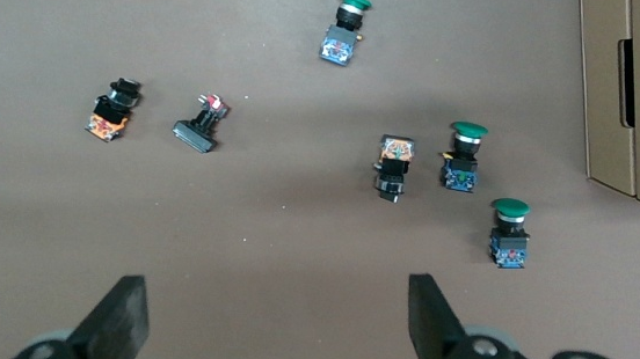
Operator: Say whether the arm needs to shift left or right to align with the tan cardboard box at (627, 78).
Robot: right
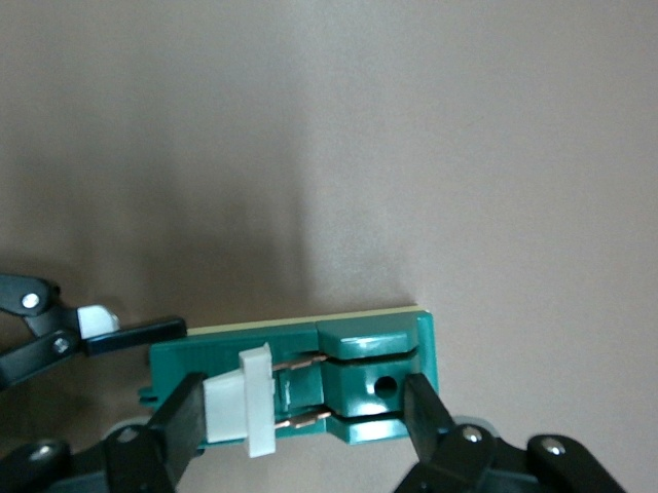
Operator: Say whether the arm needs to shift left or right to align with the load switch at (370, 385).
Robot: right
